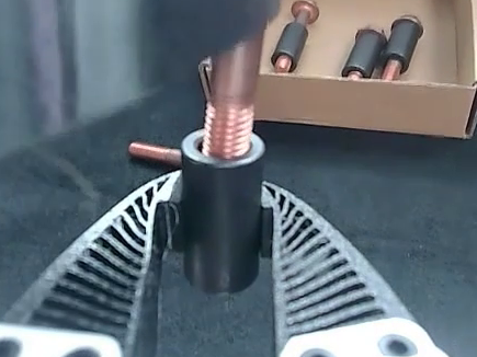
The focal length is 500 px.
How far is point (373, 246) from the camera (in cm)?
24.0
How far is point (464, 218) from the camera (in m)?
0.242
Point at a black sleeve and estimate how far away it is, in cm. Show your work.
Pixel: (224, 209)
Endpoints: (178, 211), (261, 215)
Apparent size = √((261 - 178)² + (215 - 211)²) = 83 px
Physical size ≈ 2.0 cm
Depth = focal length × physical size / apparent size = 500 × 2.0 / 83 = 12.0 cm
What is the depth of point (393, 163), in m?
0.274
